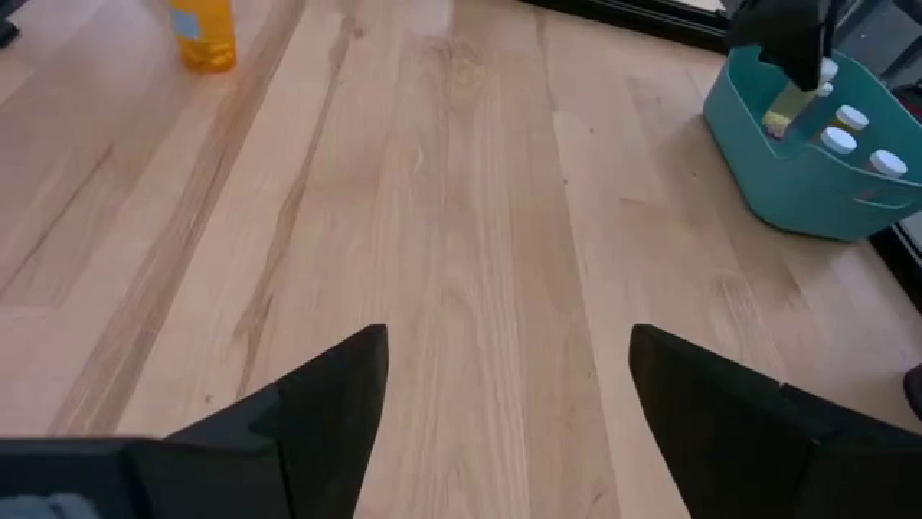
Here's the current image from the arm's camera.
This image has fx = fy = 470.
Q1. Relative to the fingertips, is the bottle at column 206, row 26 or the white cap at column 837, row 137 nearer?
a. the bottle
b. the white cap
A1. a

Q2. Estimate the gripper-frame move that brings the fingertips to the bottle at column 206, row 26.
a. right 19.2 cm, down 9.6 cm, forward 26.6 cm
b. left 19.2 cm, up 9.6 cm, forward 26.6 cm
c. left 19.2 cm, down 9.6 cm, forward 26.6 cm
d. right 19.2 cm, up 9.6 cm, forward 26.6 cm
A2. b

